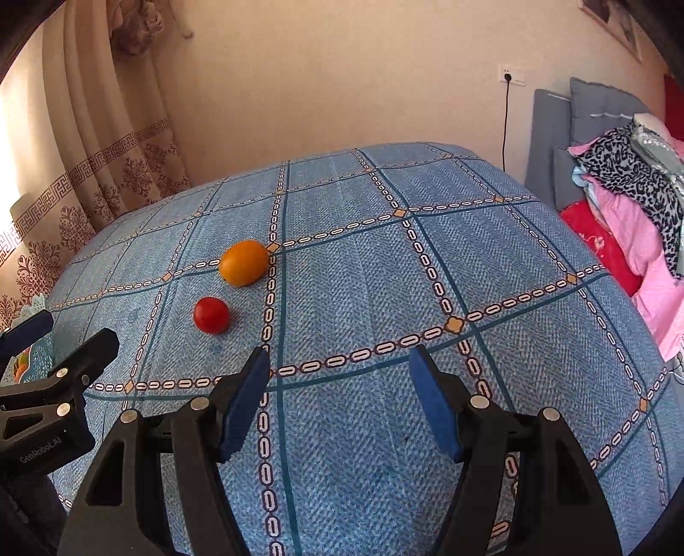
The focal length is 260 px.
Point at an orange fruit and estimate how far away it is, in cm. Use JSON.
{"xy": [243, 265], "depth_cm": 20.0}
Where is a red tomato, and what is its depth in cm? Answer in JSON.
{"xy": [210, 315], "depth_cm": 17.2}
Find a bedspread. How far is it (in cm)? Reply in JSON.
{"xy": [395, 248], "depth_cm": 21.5}
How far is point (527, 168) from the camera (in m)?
1.07
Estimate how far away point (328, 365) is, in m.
0.15
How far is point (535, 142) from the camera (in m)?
0.92
